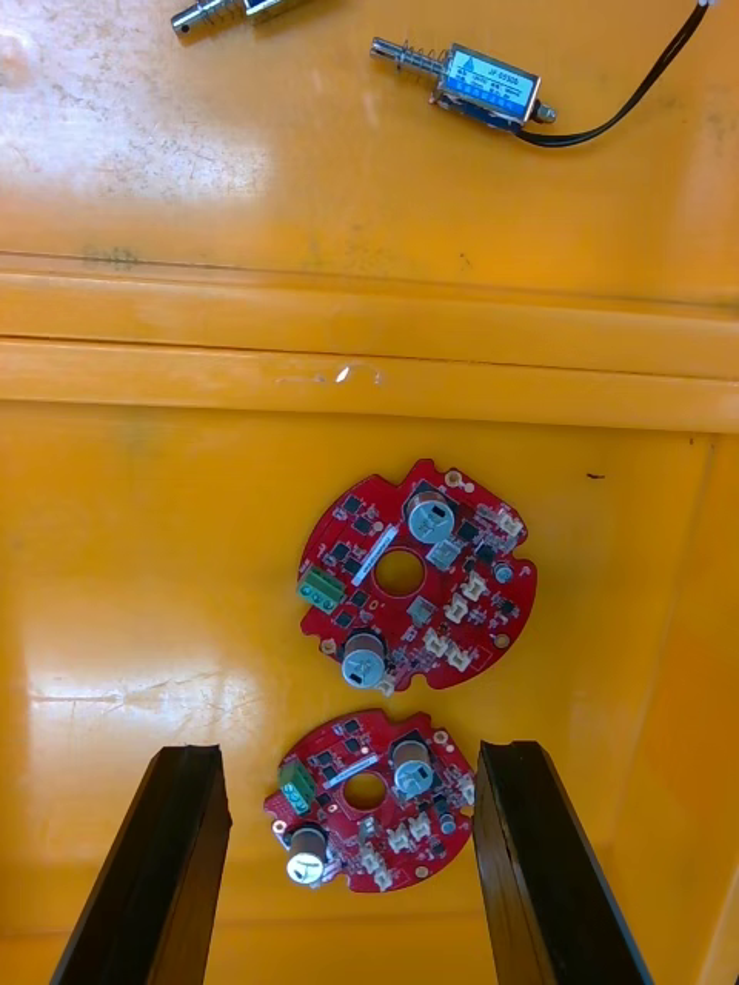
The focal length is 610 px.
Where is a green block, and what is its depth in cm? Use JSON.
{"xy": [322, 590], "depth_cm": 22.4}
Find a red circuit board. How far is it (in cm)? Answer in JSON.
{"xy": [327, 754], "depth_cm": 26.3}
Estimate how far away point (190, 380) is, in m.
0.15
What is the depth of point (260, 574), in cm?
24.0
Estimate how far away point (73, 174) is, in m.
0.19
